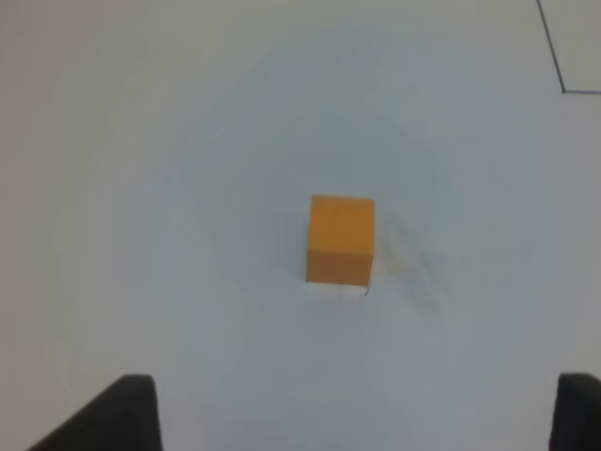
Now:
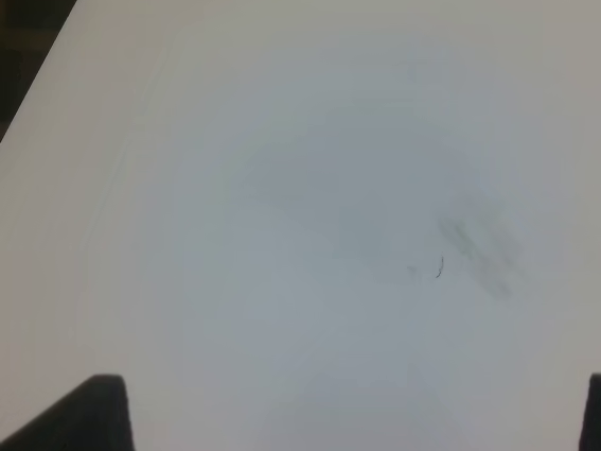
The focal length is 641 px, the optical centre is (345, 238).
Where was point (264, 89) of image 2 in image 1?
[186, 106]
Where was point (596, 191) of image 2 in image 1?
[513, 201]
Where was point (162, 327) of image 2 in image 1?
[87, 357]
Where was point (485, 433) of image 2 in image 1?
[415, 443]
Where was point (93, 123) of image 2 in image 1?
[6, 146]
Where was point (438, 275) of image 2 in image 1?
[366, 289]
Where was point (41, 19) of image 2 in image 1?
out of view
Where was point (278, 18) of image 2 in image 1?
[198, 33]
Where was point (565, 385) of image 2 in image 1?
[489, 391]
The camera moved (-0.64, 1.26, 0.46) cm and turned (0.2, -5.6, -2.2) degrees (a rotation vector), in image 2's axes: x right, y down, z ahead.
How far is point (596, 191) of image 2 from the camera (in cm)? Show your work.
In image 1: (513, 201)
Lens distortion: small
With the camera's turn undone = (513, 201) rotated by (-0.2, 5.6, 2.2) degrees = (583, 210)
Parallax in y = 210 - 191 = 19 px
Pixels from centre = 210 - 238 = -28 px
Depth = (focal length * move down - pixels from centre * move ahead) / parallax = (641 * 1.26 - (-28) * 0.46) / 19 = (807.66 - (-12.88)) / 19 = 820.54 / 19 = 43.2 cm
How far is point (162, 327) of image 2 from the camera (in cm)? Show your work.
In image 1: (87, 357)
Lens distortion: small
With the camera's turn undone = (87, 357) rotated by (-0.2, 5.6, 2.2) degrees = (153, 347)
Parallax in y = 347 - 327 = 20 px
Pixels from centre = 347 - 238 = 109 px
Depth = (focal length * move down - pixels from centre * move ahead) / parallax = (641 * 1.26 - 109 * 0.46) / 20 = (807.66 - 50.14) / 20 = 757.52 / 20 = 37.9 cm
